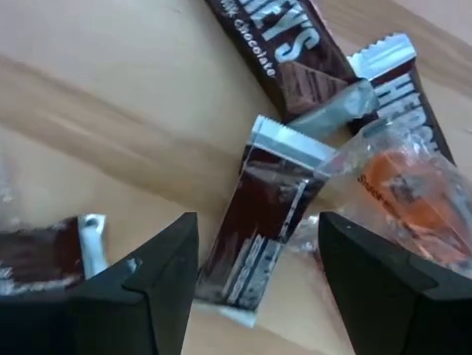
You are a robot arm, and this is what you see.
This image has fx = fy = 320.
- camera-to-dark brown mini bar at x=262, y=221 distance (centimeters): 11.1
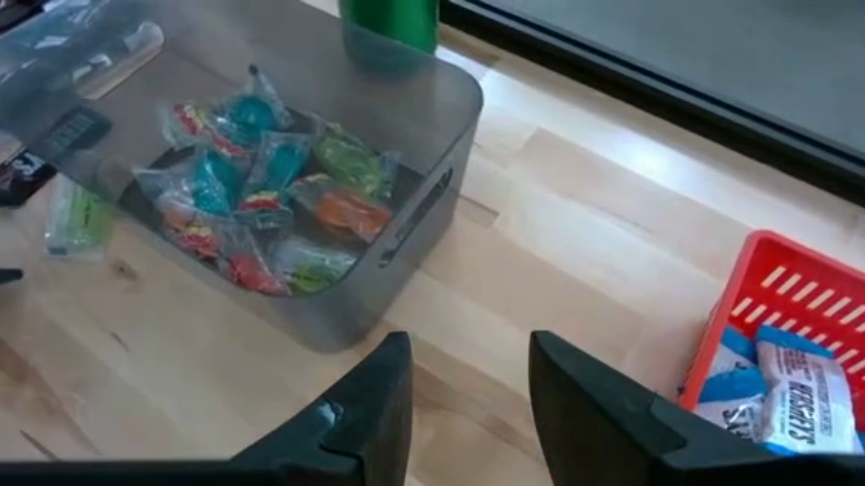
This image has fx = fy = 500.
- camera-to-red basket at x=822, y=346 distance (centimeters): 22.8
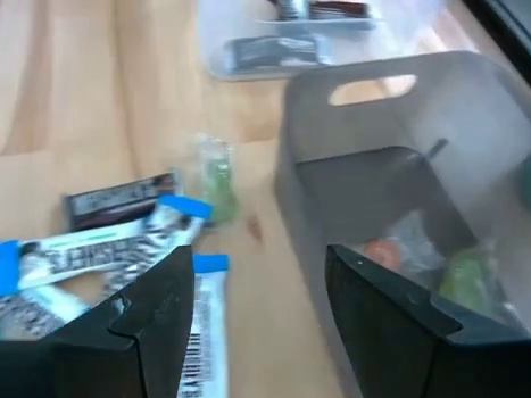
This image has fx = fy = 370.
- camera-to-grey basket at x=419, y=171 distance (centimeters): 27.0
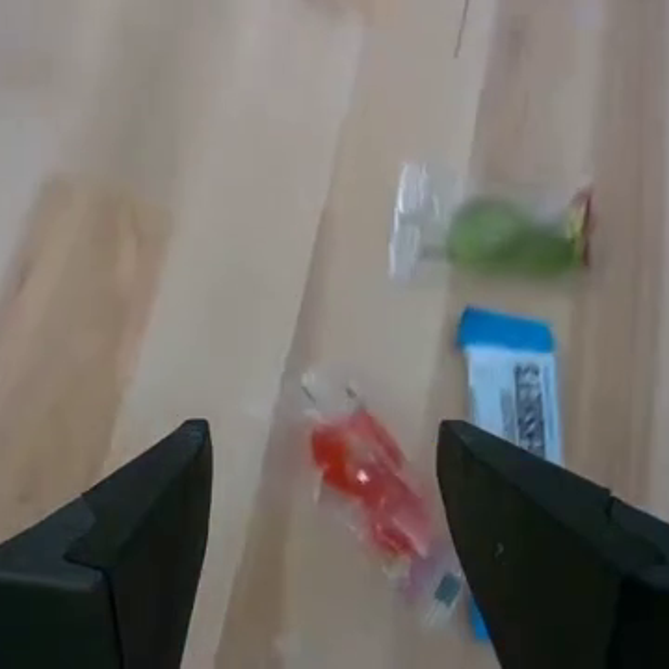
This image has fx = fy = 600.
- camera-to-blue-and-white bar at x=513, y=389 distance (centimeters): 18.5
